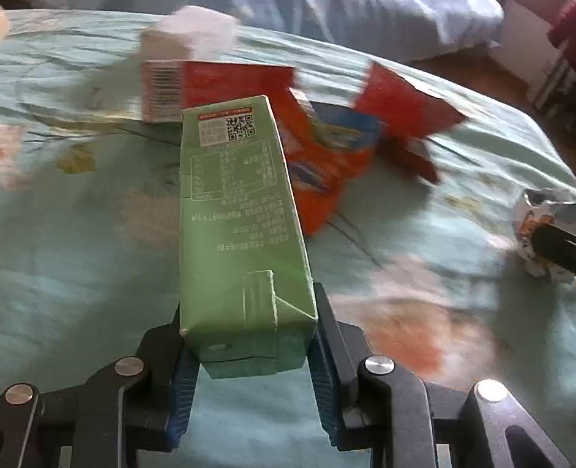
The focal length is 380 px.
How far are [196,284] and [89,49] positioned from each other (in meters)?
0.270

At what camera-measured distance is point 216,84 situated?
0.178 meters

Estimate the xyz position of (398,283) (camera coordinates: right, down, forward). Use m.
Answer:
(0.054, 0.024, 0.178)

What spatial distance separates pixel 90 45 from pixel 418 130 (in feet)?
0.881

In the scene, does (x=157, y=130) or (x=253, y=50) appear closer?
(x=157, y=130)

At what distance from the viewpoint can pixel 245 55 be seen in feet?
0.964

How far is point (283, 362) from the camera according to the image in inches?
4.02

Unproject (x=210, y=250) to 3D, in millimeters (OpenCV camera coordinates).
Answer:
(-20, 4, 95)

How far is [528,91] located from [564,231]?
253.5cm

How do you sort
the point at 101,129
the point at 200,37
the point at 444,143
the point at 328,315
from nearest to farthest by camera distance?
the point at 328,315
the point at 101,129
the point at 200,37
the point at 444,143

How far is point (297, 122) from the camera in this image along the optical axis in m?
0.180

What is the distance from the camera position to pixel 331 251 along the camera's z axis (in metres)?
0.181

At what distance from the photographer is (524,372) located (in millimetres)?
160

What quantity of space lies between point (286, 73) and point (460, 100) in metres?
0.244

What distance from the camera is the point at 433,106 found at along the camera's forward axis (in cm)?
21.8

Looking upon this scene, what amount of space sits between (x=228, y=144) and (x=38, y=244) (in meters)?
0.100

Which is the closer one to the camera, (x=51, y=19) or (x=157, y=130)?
(x=157, y=130)

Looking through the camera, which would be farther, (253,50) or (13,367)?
(253,50)

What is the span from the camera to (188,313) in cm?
8.6

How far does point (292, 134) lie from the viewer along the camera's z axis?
0.180 metres

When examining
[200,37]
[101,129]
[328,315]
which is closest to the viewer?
[328,315]

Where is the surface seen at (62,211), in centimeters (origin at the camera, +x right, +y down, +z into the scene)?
(-10.6, -0.9, 15.5)

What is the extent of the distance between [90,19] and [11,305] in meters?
0.310
